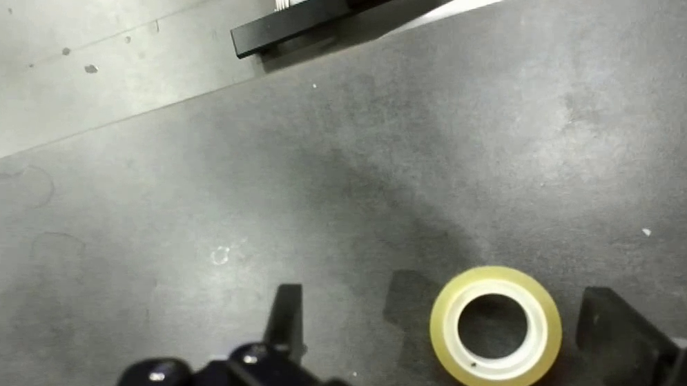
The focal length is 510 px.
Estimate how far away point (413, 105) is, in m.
0.206
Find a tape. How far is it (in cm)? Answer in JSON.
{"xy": [496, 277], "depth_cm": 18.6}
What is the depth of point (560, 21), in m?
0.195
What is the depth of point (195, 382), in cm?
10.9
